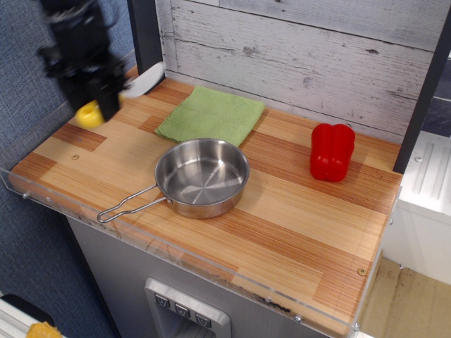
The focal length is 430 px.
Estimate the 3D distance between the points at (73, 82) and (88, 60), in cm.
4.2
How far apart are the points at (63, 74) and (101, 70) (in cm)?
4.5
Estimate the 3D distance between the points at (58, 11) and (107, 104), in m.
0.094
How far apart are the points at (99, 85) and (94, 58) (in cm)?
2.6
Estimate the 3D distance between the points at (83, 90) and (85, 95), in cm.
0.6
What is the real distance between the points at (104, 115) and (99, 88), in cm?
3.5
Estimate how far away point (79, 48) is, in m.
0.389
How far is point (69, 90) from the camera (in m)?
0.430
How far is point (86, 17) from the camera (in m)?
0.387
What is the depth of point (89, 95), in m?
0.460
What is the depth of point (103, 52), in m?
0.411
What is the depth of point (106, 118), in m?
0.436
